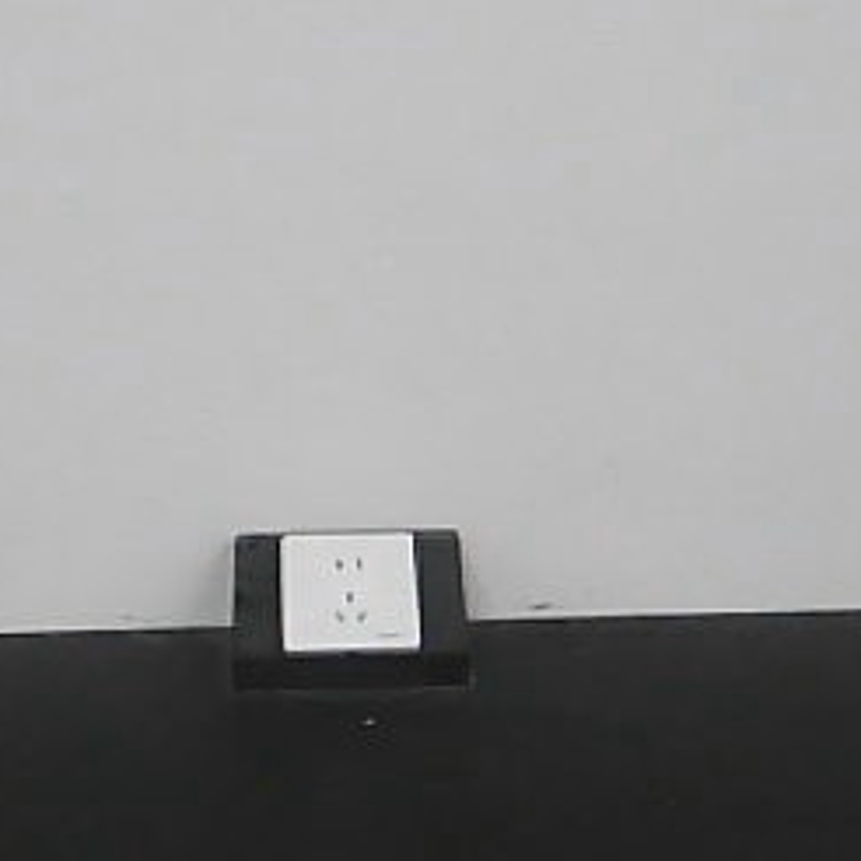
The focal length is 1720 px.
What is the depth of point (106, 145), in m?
0.993
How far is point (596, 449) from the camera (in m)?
1.093
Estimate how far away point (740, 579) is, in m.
1.133
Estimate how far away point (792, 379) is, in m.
1.078
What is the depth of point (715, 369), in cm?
107.1
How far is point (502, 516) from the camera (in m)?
1.108
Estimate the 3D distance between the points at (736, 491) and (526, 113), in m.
0.276
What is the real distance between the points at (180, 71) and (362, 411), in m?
0.231
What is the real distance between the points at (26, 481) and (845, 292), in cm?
52.0
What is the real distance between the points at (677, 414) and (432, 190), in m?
0.209
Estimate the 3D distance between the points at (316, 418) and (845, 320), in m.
0.332
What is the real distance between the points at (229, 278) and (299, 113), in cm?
10.6
